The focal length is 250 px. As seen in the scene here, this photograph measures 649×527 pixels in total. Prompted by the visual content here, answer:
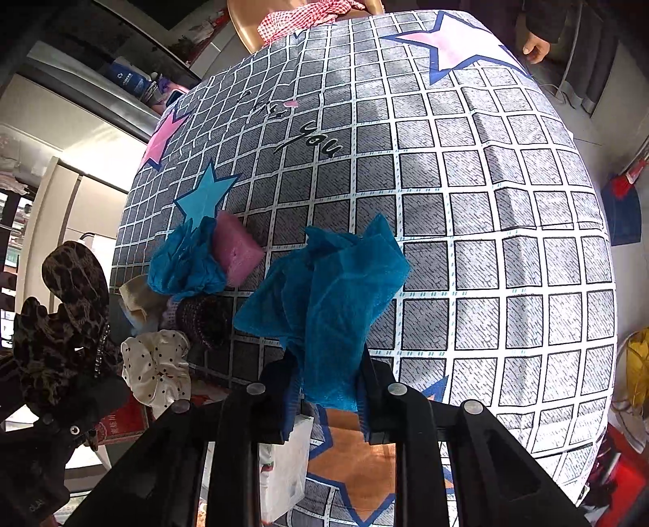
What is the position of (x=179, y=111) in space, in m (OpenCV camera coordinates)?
(-0.342, -0.385, 0.414)

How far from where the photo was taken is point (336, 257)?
9.7 centimetres

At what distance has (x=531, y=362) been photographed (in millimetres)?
125

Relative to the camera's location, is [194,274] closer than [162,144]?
Yes

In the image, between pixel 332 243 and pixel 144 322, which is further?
pixel 144 322

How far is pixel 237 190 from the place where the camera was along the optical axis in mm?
268

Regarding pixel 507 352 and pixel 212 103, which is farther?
pixel 212 103

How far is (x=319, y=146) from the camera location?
0.768ft

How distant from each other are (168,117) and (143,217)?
293mm

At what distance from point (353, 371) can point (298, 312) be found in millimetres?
31

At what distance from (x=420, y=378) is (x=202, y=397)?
0.607 ft

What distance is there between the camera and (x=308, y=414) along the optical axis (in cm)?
18.9

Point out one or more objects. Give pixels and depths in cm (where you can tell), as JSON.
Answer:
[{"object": "crumpled blue mesh cloth", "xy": [328, 292]}, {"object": "checked tablecloth", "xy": [466, 202], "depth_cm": 16.9}, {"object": "white polka-dot scrunchie", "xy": [156, 367], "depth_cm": 15.9}, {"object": "pink sponge", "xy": [237, 247], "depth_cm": 21.8}]

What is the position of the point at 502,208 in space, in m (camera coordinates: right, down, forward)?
(0.137, -0.053, 0.155)

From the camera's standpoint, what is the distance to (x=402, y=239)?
7.29 inches

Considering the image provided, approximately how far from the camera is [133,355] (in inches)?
5.84

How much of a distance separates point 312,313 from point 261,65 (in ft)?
1.558

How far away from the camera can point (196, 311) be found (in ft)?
0.641
